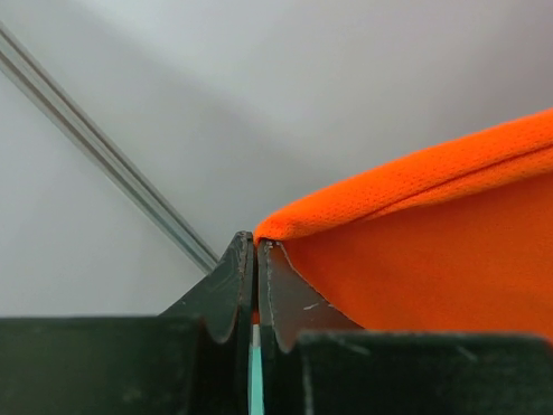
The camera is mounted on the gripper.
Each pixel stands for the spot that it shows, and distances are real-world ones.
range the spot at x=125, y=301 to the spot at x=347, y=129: 401 millimeters
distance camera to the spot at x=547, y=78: 606 millimeters
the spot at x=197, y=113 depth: 618 millimeters
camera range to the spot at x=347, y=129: 648 millimeters
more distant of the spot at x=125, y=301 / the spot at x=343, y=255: the spot at x=125, y=301
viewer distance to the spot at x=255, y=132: 645 millimeters
